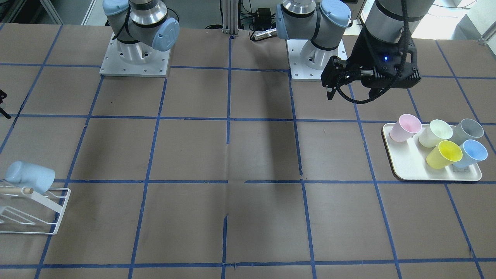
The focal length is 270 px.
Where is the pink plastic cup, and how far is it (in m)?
(407, 125), 0.940 m
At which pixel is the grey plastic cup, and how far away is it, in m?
(469, 128), 0.927 m
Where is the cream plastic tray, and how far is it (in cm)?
(407, 158), 92.1 cm
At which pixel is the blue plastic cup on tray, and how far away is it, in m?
(473, 152), 0.890 m
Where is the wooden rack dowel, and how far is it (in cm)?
(23, 190), 63.3 cm
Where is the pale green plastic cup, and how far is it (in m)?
(438, 130), 0.928 m
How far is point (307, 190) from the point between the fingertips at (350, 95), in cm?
37.2
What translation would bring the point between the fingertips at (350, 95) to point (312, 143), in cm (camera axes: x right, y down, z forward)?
0.4, 10.6, 35.8
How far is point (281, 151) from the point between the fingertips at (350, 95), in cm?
37.4
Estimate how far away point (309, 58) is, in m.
1.089
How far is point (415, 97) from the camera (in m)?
1.061
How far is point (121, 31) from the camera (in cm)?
93.8
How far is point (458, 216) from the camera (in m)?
0.832
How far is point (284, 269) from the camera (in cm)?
73.6
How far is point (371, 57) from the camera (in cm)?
44.8
